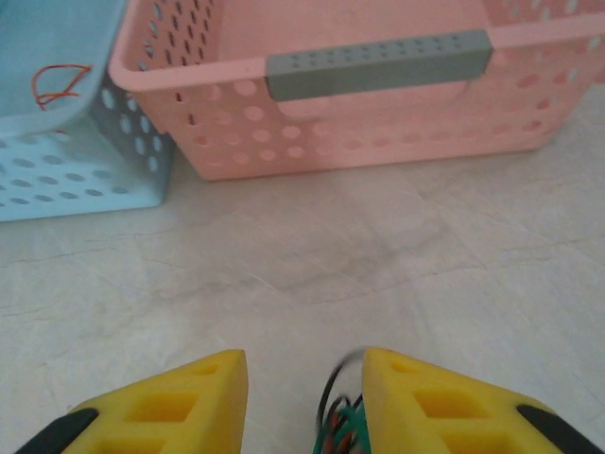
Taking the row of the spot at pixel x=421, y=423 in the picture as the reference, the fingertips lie above it.
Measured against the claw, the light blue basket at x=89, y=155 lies left.
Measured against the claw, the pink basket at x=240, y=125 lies left.
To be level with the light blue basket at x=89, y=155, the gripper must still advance 0.096 m.
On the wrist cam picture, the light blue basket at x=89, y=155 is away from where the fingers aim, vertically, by 0.028 m up.
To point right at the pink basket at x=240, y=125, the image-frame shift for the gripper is up.
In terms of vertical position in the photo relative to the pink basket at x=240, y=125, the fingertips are further down.
